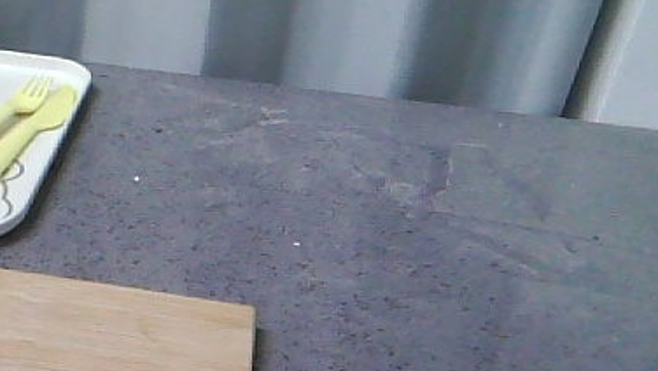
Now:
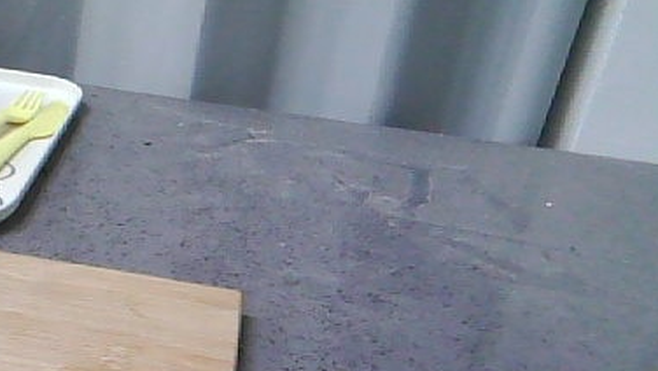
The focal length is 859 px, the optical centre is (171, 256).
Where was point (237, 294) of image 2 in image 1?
[250, 310]
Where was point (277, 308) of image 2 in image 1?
[291, 319]
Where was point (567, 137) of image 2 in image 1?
[594, 105]
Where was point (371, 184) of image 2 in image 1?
[388, 169]
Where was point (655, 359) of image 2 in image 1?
out of view
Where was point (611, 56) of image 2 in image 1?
[640, 24]
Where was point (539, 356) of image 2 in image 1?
[560, 364]
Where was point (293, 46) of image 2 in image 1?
[307, 17]
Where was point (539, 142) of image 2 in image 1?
[564, 111]
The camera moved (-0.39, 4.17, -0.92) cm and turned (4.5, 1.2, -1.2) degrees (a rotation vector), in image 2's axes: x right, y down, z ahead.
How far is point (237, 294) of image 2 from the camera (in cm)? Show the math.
Match in image 1: (250, 310)
Lens distortion: small
With the camera's turn undone = (250, 310) rotated by (-4.5, -1.2, 1.2) degrees = (231, 380)
Disparity in y = 380 − 294 = 86 px
Pixels from centre = 380 − 256 = 124 px
Depth = (focal length × move down − pixels from centre × move ahead) / disparity = (859 × 4.17 − 124 × (-0.92)) / 86 = (3582.03 − (-114.08)) / 86 = 3696.11 / 86 = 43.0 cm
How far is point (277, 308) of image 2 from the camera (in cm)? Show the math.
Match in image 1: (291, 319)
Lens distortion: small
With the camera's turn undone = (291, 319) rotated by (-4.5, -1.2, 1.2) degrees = (272, 389)
Disparity in y = 389 − 308 = 81 px
Pixels from centre = 389 − 256 = 133 px
Depth = (focal length × move down − pixels from centre × move ahead) / disparity = (859 × 4.17 − 133 × (-0.92)) / 81 = (3582.03 − (-122.36)) / 81 = 3704.39 / 81 = 45.7 cm
